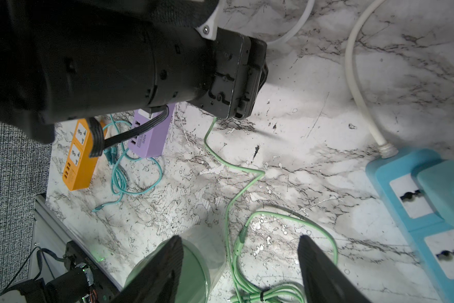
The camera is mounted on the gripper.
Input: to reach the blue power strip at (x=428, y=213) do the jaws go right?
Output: Yes
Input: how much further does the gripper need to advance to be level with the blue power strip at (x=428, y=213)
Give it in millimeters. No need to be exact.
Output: 47 millimetres
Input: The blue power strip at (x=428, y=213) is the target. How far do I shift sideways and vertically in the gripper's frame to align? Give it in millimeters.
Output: Right by 158 millimetres, down by 24 millimetres
